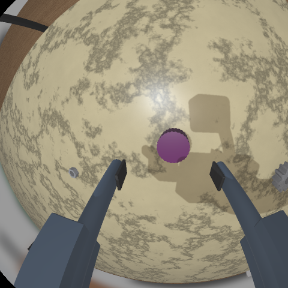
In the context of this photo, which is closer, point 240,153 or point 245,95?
point 245,95

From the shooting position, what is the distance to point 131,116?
16.7cm

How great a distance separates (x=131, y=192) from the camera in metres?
0.21

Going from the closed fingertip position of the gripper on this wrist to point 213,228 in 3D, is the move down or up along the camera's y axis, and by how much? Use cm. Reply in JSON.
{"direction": "down", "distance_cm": 15.5}

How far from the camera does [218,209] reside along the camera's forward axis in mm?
176

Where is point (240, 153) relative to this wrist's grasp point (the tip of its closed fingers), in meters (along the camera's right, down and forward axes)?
(0.111, -0.007, 0.032)

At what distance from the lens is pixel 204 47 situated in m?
0.11

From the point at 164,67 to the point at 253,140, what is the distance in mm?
157

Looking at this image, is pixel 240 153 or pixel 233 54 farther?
pixel 240 153

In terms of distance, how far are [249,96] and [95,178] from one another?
0.918ft

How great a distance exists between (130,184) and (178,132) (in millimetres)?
121

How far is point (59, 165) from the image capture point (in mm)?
245

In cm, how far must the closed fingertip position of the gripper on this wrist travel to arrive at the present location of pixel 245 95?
13.6

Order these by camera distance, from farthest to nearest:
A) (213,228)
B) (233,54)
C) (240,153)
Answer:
(213,228) → (240,153) → (233,54)

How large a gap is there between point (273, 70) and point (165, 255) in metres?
0.49

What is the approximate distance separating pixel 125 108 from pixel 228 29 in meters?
0.19

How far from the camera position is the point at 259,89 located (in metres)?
0.11

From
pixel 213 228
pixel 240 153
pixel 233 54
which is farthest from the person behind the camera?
pixel 213 228

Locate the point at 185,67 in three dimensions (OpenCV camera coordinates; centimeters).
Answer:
(4.9, -9.5, 13.0)

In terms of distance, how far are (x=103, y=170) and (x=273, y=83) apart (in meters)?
0.31

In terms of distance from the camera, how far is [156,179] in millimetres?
186

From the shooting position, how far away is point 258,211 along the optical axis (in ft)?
0.51

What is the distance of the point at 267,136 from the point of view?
120mm

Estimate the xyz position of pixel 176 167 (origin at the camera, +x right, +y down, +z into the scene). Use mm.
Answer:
(45, 34, 172)

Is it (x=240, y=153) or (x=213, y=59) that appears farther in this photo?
(x=240, y=153)

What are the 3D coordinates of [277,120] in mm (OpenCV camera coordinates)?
(194, -36, 108)
